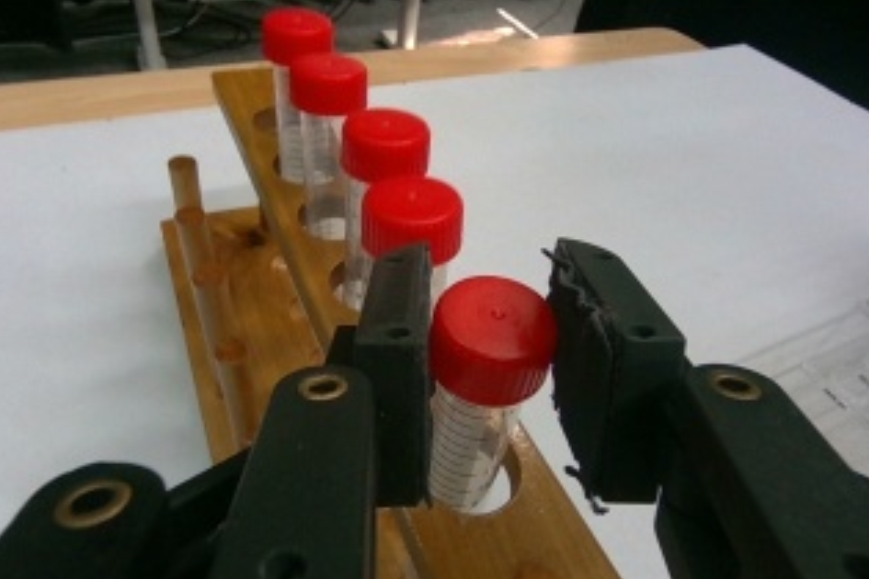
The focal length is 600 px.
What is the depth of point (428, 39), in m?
2.015
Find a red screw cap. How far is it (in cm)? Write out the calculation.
Position in the image: (296, 28)
Endpoints: (263, 37), (332, 37)
Size in pixels = 332 - 263 = 69 px
Actual size ~ 2.0 cm
Distance = focal length * actual size / size in pixels = 600 * 2.0 / 69 = 17.4 cm
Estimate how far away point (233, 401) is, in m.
0.168
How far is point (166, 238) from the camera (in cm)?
27.0
